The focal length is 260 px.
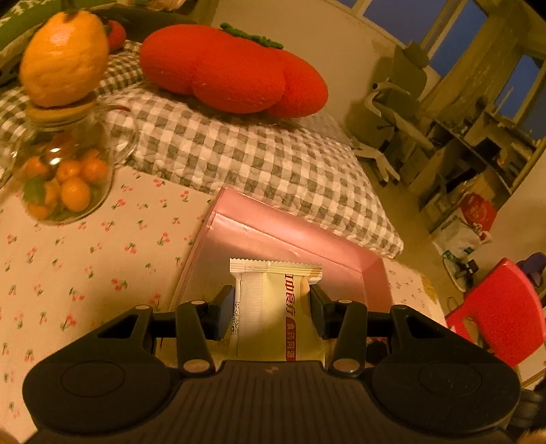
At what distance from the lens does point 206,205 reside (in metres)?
0.335

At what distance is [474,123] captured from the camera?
1.655m

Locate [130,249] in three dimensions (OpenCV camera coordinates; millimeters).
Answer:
(-150, 19, 242)

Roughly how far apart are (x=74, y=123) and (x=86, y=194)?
0.083 m

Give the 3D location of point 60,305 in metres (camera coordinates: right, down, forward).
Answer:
(-0.193, 0.067, 0.166)

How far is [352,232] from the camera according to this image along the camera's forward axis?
1.399 feet

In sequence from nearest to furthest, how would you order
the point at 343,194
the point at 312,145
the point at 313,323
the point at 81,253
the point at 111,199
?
the point at 313,323
the point at 81,253
the point at 111,199
the point at 343,194
the point at 312,145

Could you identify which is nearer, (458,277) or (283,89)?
(283,89)

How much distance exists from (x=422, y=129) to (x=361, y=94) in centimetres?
67.7

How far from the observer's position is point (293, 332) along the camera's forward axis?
126 millimetres

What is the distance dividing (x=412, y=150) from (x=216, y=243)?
95.44 inches

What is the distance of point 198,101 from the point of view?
1.201 ft

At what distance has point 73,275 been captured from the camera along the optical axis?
0.191 metres

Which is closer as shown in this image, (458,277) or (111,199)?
(111,199)

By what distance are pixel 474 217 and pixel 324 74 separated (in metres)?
1.597

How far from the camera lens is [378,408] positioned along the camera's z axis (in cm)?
4.1

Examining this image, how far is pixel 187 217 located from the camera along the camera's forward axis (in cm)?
30.7

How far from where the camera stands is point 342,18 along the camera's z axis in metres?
1.432

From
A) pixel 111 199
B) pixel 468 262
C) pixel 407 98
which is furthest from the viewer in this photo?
pixel 407 98

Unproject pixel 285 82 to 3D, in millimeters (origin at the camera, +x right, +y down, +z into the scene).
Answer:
(22, -224, 334)

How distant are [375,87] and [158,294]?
6.359 feet

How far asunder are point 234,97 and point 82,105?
20.8 centimetres

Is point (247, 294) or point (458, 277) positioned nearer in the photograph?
point (247, 294)
